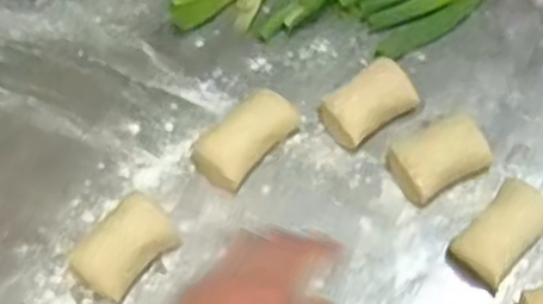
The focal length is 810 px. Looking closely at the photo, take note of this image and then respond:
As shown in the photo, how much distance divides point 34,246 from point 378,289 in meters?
0.267

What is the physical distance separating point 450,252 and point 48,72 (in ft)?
1.233

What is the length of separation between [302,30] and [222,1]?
7.8 cm

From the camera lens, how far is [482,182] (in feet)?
2.077

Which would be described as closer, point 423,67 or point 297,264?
point 297,264

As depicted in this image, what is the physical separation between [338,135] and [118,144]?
0.179 m

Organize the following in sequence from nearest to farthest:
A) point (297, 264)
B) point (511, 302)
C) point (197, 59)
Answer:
point (297, 264)
point (511, 302)
point (197, 59)

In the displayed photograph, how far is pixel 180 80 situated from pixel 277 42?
8.8 cm

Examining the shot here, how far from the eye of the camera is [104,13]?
2.485 feet

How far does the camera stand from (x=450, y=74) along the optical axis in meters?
0.681

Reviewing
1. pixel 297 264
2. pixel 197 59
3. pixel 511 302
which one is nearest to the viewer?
pixel 297 264

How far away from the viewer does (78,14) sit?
2.489ft

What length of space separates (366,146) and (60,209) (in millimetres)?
246

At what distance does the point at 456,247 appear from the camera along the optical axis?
1.977 ft

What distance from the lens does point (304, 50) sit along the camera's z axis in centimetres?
71.0

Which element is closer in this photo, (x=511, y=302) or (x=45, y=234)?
(x=511, y=302)

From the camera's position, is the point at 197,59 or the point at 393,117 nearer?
the point at 393,117

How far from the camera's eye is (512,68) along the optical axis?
67.7cm

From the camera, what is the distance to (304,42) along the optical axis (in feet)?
2.338

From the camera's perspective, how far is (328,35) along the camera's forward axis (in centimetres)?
71.3

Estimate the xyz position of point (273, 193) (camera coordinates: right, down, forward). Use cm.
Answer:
(0.3, 3.3, 65.3)

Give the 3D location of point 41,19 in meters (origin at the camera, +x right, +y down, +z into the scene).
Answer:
(-0.199, -0.116, 0.760)

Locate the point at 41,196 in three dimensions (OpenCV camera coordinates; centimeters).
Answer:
(-17.8, 3.5, 67.6)
